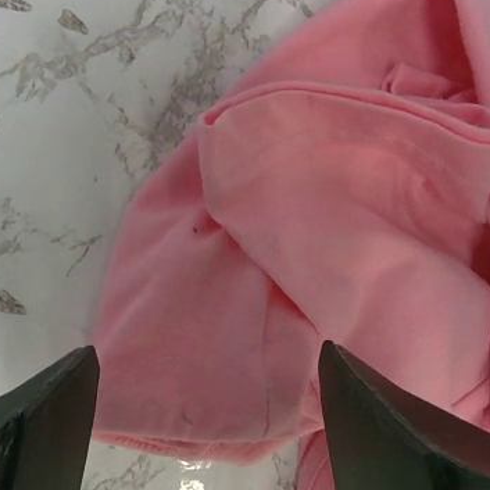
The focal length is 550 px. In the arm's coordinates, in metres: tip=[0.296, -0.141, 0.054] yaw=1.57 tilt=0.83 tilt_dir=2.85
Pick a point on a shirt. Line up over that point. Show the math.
Shirt: pixel (343, 235)
Where the gripper would land: (198, 354)
Offset right in the image ≈ 0.048 m
Offset up in the image ≈ 0.033 m
Image right, in the arm's axes = (cos(yaw), sin(yaw)) = (cos(1.57), sin(1.57)) = (0.001, 1.000)
Image up, in the arm's axes = (-sin(yaw), cos(yaw)) = (-1.000, 0.001)
Move = offset right × image right + offset up × image up = 0.048 × (0.001, 1.000) + 0.033 × (-1.000, 0.001) = (-0.033, 0.048) m
Goal = tip + move = (0.296, -0.141) + (-0.033, 0.048) = (0.263, -0.093) m
Distance to move = √((-0.033)² + 0.048²) = 0.058 m
Lined up already (within 0.02 m)? 0.058 ≥ 0.02, so no
